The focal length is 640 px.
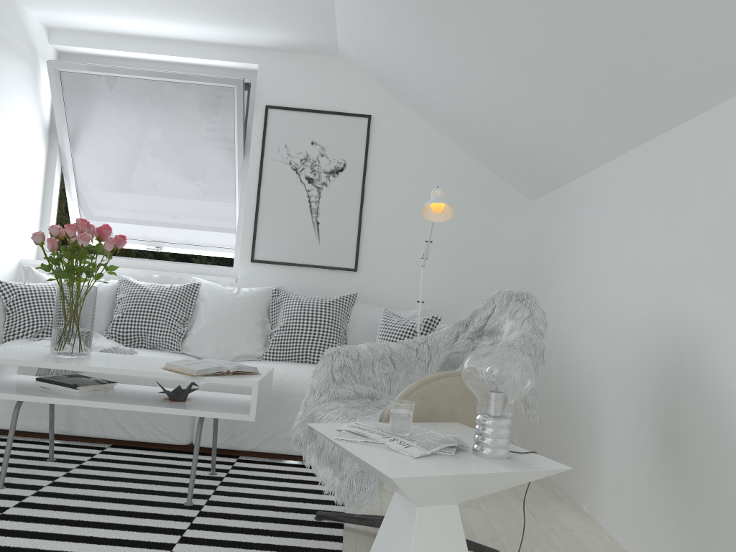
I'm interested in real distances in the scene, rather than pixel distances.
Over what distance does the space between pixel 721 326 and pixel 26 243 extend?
411cm

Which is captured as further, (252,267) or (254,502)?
(252,267)

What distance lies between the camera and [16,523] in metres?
2.19

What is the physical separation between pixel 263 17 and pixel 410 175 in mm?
1361

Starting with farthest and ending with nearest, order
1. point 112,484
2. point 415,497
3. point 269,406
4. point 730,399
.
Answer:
point 269,406
point 112,484
point 730,399
point 415,497

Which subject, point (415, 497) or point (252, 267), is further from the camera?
point (252, 267)

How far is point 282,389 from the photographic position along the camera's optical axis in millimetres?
3237

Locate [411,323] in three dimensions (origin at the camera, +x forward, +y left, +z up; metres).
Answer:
(3.46, -0.24, -0.26)

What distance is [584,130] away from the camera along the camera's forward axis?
290cm

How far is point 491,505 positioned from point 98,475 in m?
1.74

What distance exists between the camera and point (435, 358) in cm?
265

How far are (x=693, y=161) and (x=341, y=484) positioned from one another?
1.64 meters

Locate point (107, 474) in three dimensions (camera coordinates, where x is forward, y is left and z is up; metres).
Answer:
(2.80, 1.14, -0.87)

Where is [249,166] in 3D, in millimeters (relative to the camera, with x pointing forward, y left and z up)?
(4329, 803, 744)

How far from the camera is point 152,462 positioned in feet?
9.98

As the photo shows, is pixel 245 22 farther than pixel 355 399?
Yes

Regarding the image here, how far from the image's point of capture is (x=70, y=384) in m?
2.63

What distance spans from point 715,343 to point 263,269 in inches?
116

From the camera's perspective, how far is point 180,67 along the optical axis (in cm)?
447

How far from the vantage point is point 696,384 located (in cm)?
208

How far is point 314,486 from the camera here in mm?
2895

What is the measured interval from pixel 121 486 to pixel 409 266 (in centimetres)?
232

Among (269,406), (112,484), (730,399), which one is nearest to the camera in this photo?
(730,399)
